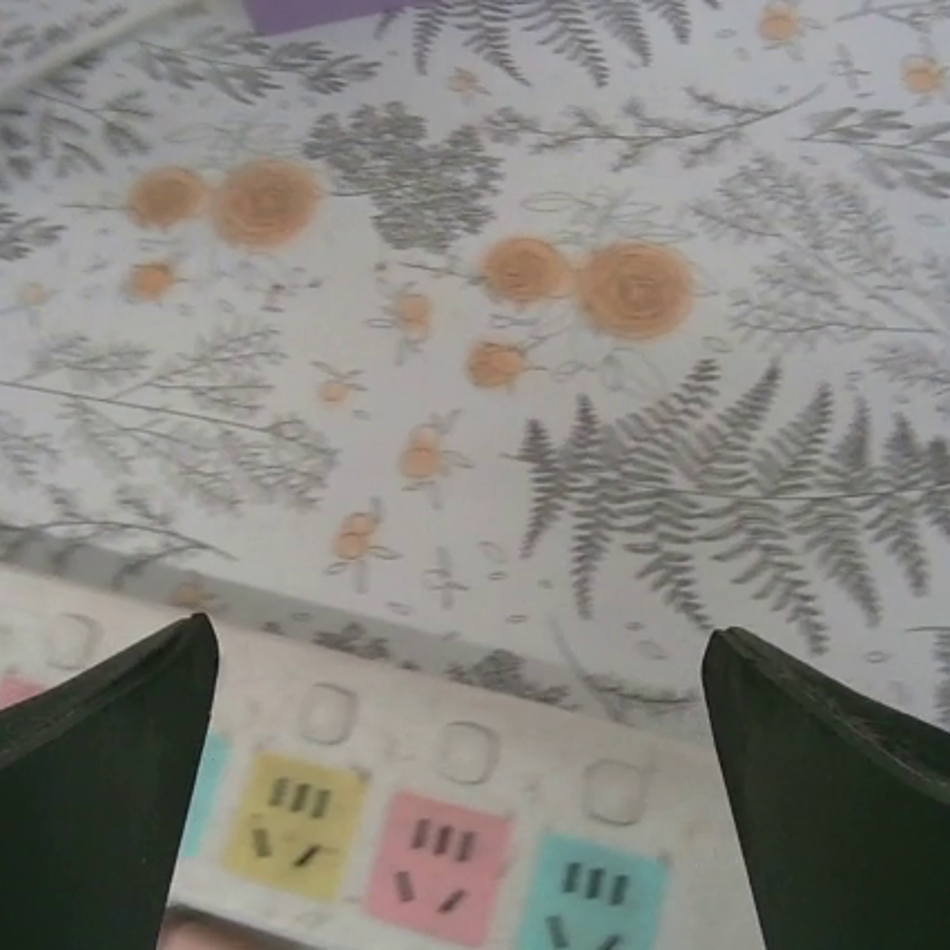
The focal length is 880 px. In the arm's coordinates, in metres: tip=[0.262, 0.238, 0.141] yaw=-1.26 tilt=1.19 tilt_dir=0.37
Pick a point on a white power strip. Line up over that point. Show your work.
White power strip: at (511, 852)
Spot straight below the gripper: (510, 713)
Error right in the picture ≈ 0.000 m
Error up in the picture ≈ -0.037 m
Picture right, in the arm's axes = (cos(yaw), sin(yaw)) = (cos(-1.26), sin(-1.26)) = (0.306, -0.952)
Picture up, in the arm's axes = (-sin(yaw), cos(yaw)) = (0.952, 0.306)
Move = error right · picture right + error up · picture up = 0.000 · (0.306, -0.952) + (-0.037) · (0.952, 0.306) = (-0.035, -0.011) m
Goal = tip + move = (0.262, 0.238) + (-0.035, -0.011) = (0.227, 0.227) m
Length of the move = √((-0.035)² + (-0.011)²) = 0.037 m
Lined up already (within 0.02 m)? 0.037 ≥ 0.02, so no
